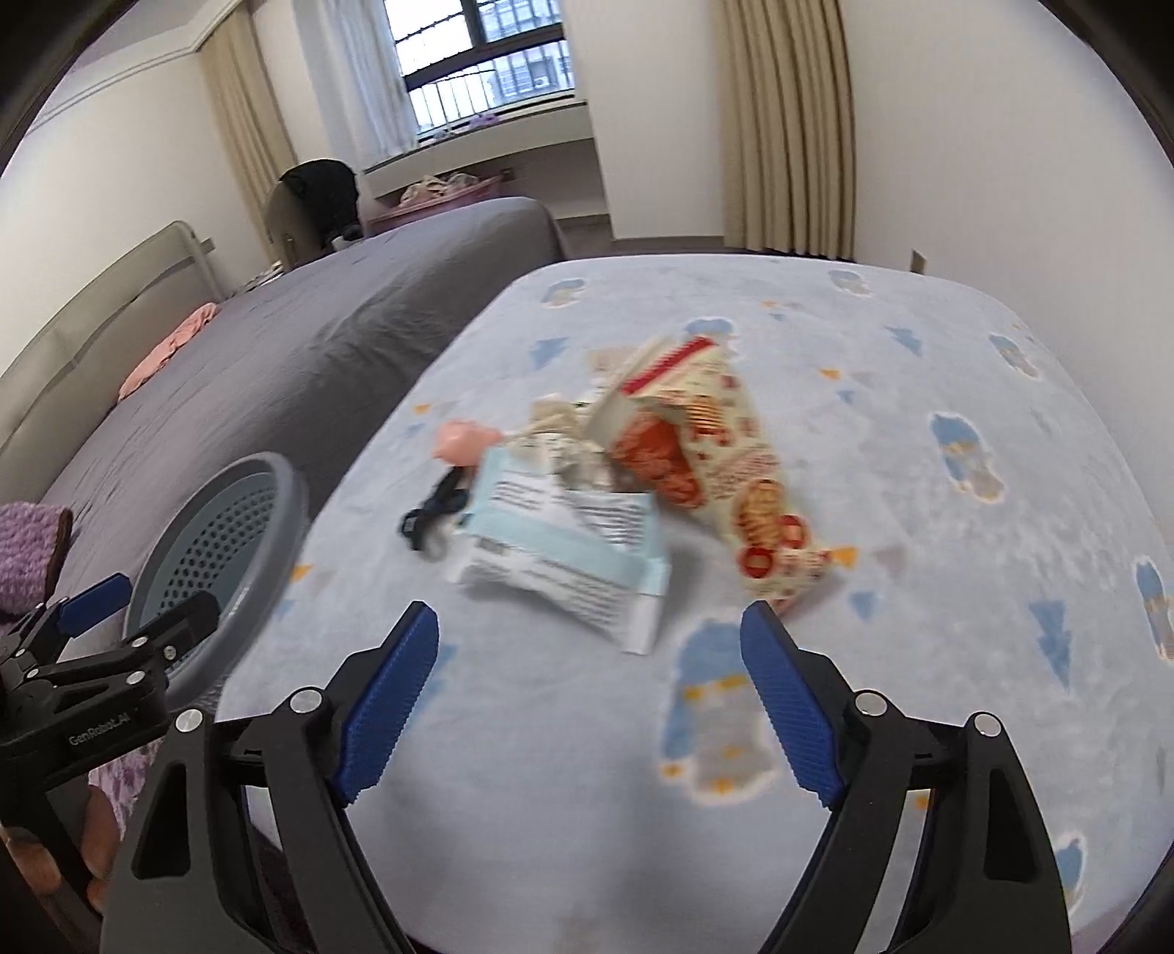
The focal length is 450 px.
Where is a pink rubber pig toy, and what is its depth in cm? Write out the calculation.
Position in the image: (462, 442)
Endpoints: (460, 466), (474, 422)
Size in the image = sqrt((474 - 460)**2 + (466 - 422)**2) = 46 px
Actual size ~ 2.9 cm
Depth = focal length * actual size / size in the image = 450 * 2.9 / 46 = 28.4 cm
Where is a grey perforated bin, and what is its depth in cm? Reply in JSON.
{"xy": [234, 541], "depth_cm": 39.9}
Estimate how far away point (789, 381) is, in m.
0.31
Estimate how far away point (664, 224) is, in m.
1.70
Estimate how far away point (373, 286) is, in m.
0.65
